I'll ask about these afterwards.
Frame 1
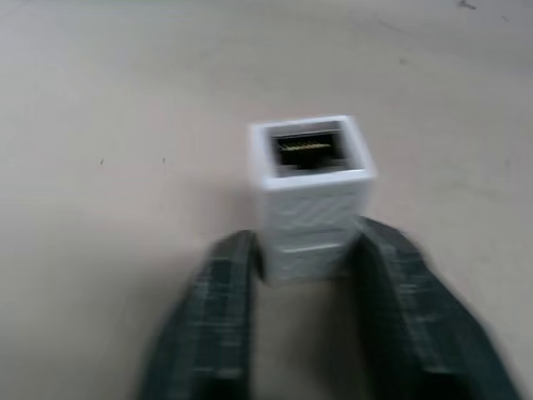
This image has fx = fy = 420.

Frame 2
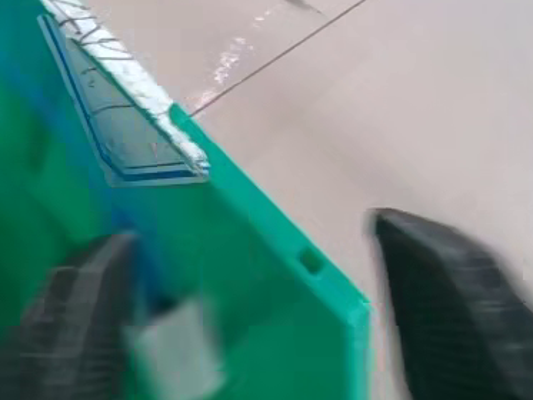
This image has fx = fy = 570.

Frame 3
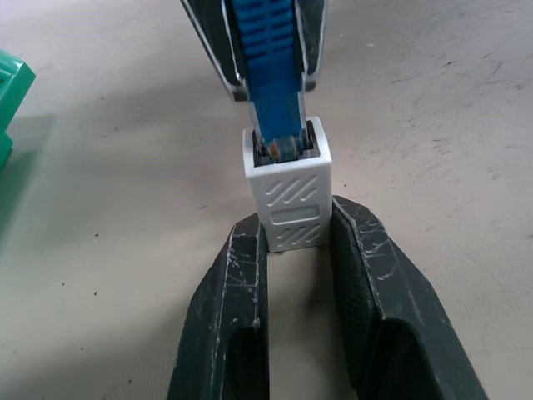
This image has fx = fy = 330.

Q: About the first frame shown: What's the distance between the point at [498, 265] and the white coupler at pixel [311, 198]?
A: 4.8 centimetres
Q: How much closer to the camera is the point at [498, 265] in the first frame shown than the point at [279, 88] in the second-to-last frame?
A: 23.5 centimetres
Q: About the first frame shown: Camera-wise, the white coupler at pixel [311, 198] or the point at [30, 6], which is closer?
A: the white coupler at pixel [311, 198]
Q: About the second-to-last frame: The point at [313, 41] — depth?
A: 37.4 centimetres
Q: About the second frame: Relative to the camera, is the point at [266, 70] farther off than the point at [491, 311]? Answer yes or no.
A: yes
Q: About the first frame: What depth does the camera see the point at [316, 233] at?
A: 9.2 centimetres
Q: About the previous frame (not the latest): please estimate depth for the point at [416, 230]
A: 9.0 centimetres
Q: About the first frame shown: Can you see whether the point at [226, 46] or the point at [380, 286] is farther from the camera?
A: the point at [226, 46]
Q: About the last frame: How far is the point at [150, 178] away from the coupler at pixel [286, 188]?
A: 6.4 centimetres
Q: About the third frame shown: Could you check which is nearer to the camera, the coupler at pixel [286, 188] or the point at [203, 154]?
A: the coupler at pixel [286, 188]
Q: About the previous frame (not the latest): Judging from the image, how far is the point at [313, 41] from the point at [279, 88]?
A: 6.1 centimetres
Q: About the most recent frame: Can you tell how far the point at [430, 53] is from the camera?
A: 14.2 centimetres
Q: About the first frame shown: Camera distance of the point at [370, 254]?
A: 8.7 centimetres
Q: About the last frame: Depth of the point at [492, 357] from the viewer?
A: 7.5 centimetres
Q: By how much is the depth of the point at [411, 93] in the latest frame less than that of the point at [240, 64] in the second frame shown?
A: 19.9 centimetres
